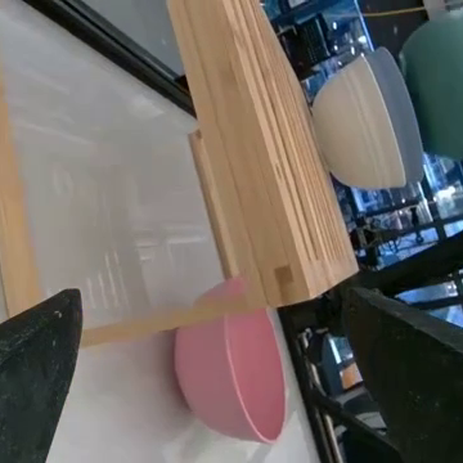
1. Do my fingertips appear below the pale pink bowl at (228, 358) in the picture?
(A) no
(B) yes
A
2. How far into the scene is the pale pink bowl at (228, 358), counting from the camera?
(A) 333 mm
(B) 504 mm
A
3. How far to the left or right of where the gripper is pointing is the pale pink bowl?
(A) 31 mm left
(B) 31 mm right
B
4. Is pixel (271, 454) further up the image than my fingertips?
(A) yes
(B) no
B
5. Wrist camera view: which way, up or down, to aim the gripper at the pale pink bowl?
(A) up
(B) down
B
